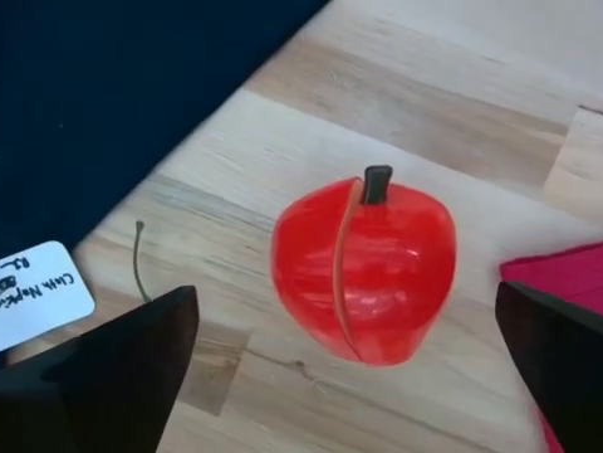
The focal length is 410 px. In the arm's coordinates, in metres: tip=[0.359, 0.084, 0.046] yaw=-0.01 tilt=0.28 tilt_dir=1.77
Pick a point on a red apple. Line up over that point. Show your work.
Red apple: pixel (363, 276)
Spot straight below the gripper: (345, 299)
Error right in the picture ≈ 0.005 m
Error up in the picture ≈ 0.006 m
Picture right, in the arm's axes = (cos(yaw), sin(yaw)) = (cos(-0.01), sin(-0.01)) = (1.000, -0.010)
Picture up, in the arm's axes = (-sin(yaw), cos(yaw)) = (0.010, 1.000)
Move = error right × picture right + error up × picture up = 0.005 × (1.000, -0.010) + 0.006 × (0.010, 1.000) = (0.005, 0.006) m
Goal = tip + move = (0.359, 0.084) + (0.005, 0.006) = (0.364, 0.090) m
Distance to move = √(0.005² + 0.006²) = 0.008 m
Lined up to begin with (within 0.02 m)? 0.008 < 0.02, so yes
